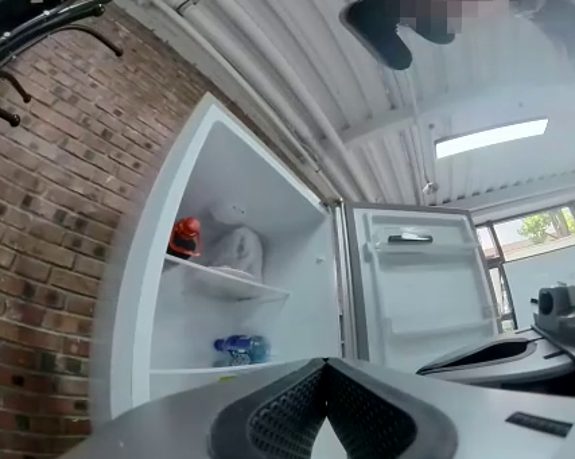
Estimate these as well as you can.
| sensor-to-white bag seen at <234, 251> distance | 63.2 cm. |
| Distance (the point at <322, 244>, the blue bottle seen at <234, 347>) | 41.4 cm. |
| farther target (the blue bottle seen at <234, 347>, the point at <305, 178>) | The point at <305, 178>. |
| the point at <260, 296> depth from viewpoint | 66.5 cm. |
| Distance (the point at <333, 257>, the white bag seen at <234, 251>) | 30.2 cm. |
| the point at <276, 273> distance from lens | 66.7 cm. |
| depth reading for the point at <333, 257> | 56.2 cm. |
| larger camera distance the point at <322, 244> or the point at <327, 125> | The point at <327, 125>. |
